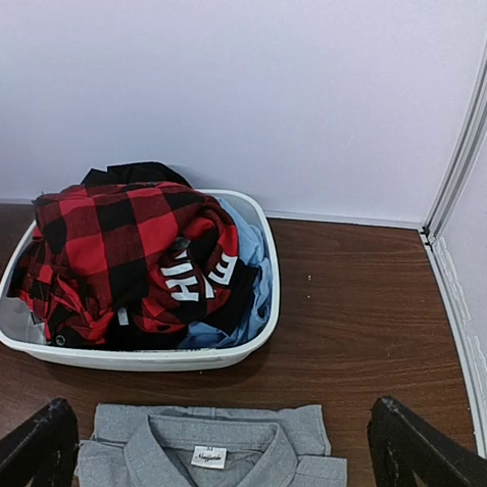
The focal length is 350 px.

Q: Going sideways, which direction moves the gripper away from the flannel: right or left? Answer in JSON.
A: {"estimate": "right"}
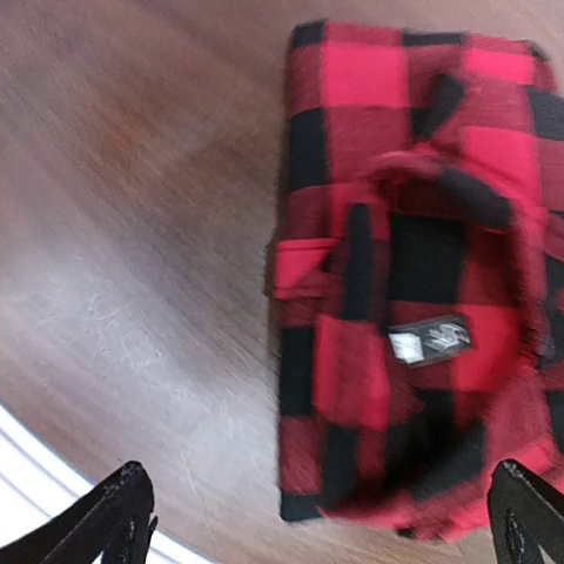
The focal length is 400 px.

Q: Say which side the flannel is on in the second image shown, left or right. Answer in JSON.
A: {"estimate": "right"}
